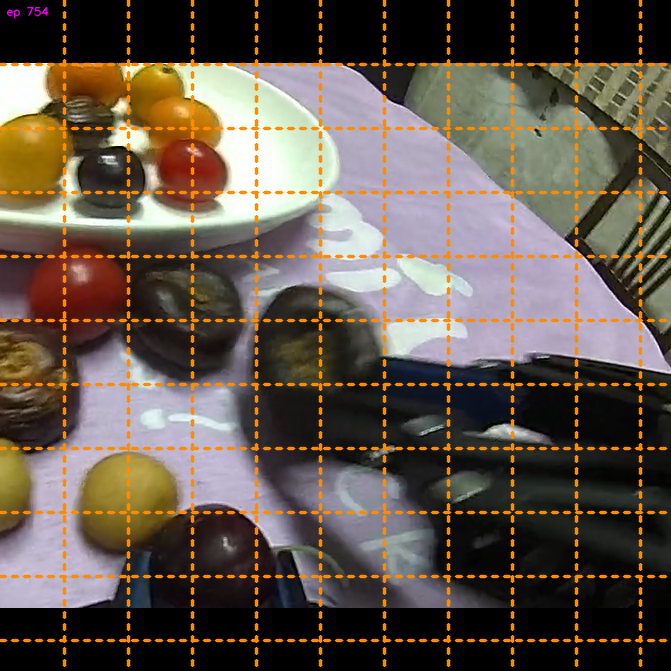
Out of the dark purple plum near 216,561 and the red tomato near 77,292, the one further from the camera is the red tomato.
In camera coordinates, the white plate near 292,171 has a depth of 26.6 cm.
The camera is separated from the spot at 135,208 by 20.9 cm.
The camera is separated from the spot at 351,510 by 15.6 cm.
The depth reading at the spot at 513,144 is 149.5 cm.
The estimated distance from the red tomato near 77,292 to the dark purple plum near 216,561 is 9.1 cm.
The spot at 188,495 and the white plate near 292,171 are 18.5 cm apart.
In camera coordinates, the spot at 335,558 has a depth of 14.1 cm.
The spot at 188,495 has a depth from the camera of 13.6 cm.
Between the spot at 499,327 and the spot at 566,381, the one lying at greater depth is the spot at 499,327.
